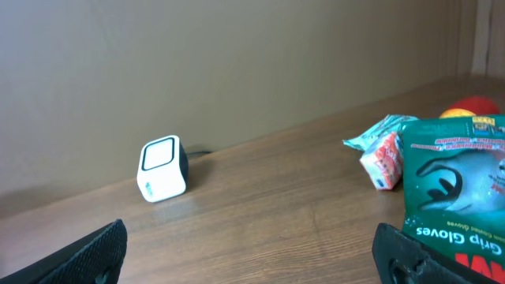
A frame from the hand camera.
Along where the gripper points, the separation between its tips and the packet at pixel (453, 146) is 21.3 cm.
Relative to my fingers, the packet at pixel (453, 146) is on my right.
